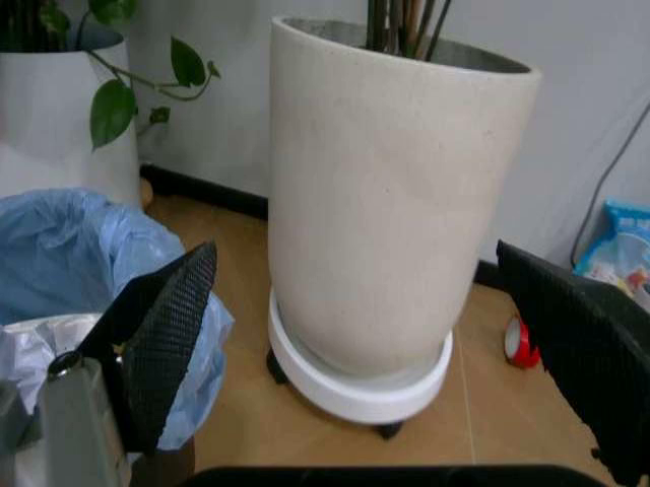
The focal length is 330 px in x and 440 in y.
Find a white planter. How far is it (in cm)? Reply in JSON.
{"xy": [393, 147], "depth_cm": 38.6}
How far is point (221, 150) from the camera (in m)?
1.067
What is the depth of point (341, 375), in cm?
58.0
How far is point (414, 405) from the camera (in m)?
0.590
